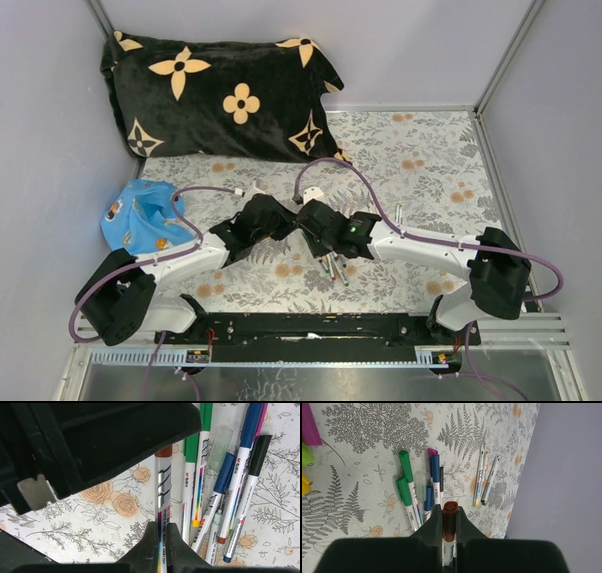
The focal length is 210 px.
Find the depth of the surface at (164, 522). Measure in cm. Round it.
=> 13 cm.
Looking at this photo, what's the depth of the surface at (30, 467)? Measure in cm. Round it.
=> I'd say 7 cm.
As seen in the photo, which lies farther from the camera: the surface at (132, 464) or the pen @ (163, 486)?
=> It would be the pen @ (163, 486).
Distance from camera: which is greater, the surface at (128, 539) or the surface at (264, 483)?
=> The surface at (128, 539) is further away.
how about the surface at (121, 478), is it farther than 50 cm from the camera
True or false?
=> False.
What is the depth value of the surface at (109, 526)? Measure in cm. Round it.
=> 25 cm.
Roughly how far is the pen @ (163, 486) from the surface at (109, 526) in the actual scene? Measure in cm. Round it.
=> Somewhere around 14 cm.
